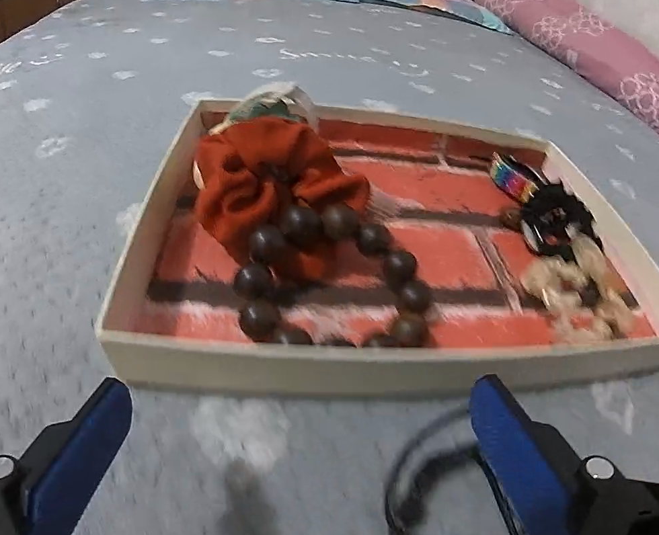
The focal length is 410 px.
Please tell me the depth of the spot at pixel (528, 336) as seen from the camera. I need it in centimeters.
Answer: around 21.1 cm
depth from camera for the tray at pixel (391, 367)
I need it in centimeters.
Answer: around 15.6 cm
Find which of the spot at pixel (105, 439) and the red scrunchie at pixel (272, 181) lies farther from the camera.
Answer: the red scrunchie at pixel (272, 181)
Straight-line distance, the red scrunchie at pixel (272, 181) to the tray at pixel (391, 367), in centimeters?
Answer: around 11.2 cm
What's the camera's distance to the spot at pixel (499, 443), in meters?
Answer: around 0.092 m
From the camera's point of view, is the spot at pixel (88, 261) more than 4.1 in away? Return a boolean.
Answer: true
